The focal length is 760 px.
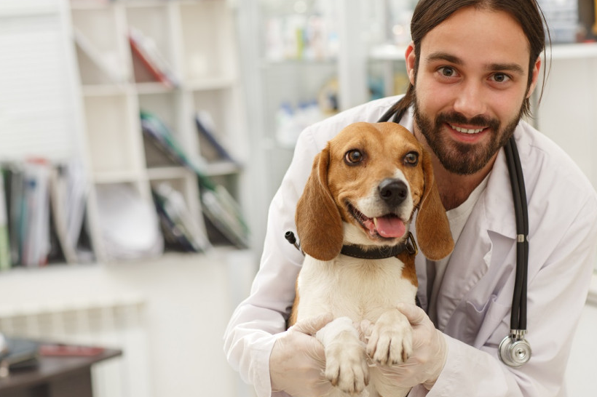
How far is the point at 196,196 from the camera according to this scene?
3.69 m

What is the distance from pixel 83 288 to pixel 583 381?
232 centimetres

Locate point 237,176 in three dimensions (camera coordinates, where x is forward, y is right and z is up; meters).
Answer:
(3.90, -0.31, 0.11)

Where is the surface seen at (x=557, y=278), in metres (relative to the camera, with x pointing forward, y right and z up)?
(1.50, 0.51, -0.16)

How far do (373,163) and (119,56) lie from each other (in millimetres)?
2566

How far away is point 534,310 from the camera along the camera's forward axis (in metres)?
1.48

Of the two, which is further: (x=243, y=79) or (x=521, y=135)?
(x=243, y=79)

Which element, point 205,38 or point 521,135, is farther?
point 205,38

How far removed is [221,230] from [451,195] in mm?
2263

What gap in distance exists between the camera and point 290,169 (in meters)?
1.65

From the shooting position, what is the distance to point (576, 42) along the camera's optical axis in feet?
8.26

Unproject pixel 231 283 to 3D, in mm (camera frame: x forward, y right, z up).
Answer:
(3767, -331, -421)

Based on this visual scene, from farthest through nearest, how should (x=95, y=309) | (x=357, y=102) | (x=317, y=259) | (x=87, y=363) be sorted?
(x=95, y=309) > (x=357, y=102) > (x=87, y=363) > (x=317, y=259)

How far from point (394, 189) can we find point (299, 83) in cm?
242

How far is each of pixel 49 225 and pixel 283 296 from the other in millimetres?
2375

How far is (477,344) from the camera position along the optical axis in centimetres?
153

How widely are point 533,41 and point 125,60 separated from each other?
2428 mm

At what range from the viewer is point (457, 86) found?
4.68 ft

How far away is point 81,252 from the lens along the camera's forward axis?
12.1 feet

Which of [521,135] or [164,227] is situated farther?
[164,227]

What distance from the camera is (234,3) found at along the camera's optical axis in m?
3.81

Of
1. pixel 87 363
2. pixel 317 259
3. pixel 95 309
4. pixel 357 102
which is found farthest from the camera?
pixel 95 309

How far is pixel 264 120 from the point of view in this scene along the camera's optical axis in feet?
12.7
